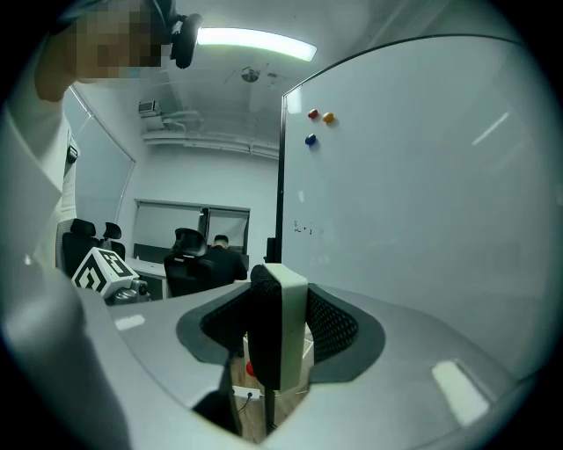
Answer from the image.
Guess how far the point at 279,344 is from the lens.
Looks like 0.08 m.
what depth is point 321,191 at
That's 0.26 m.
distance camera point 245,236
Somewhere near 2.29 m.
How far from the camera would you say point 188,184 is?
Approximately 2.04 m.
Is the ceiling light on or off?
The ceiling light is on.
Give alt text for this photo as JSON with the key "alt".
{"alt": "Fisheye view from a gripper camera in an office, with a large whiteboard on the right and a person seated in the background"}
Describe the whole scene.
A fisheye camera looks past dark gripper fingers into a white-walled office. A large whiteboard with a few round colored magnets fills the right side, and a person with a blurred face is at the upper left. In the background, someone in dark clothes sits near black office chairs.
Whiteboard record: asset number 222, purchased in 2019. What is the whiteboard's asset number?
The whiteboard's asset number is 222.
